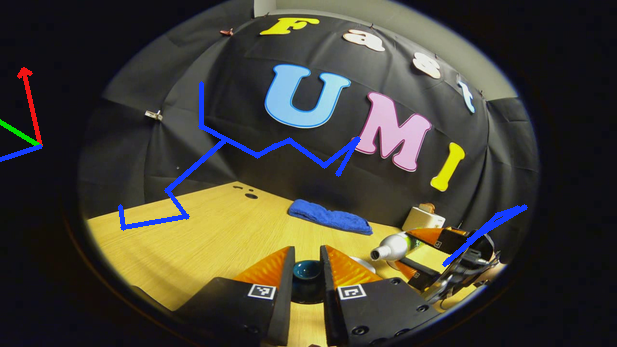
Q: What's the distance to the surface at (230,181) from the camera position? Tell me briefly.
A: Estimated at 0.760 metres.
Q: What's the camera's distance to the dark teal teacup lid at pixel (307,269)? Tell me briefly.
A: The depth is 0.107 metres.
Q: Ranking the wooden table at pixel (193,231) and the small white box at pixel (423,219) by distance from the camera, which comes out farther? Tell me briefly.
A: Looks like the small white box.
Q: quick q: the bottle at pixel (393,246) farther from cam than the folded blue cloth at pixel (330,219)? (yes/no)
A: No
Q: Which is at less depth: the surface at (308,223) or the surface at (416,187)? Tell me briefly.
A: The surface at (308,223) sits closer.
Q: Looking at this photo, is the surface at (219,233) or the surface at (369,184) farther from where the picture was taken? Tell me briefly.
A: The surface at (369,184).
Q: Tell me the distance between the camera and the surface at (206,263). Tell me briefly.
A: About 0.171 metres from the camera.
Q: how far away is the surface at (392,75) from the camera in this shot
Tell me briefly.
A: Looks like 0.585 metres.
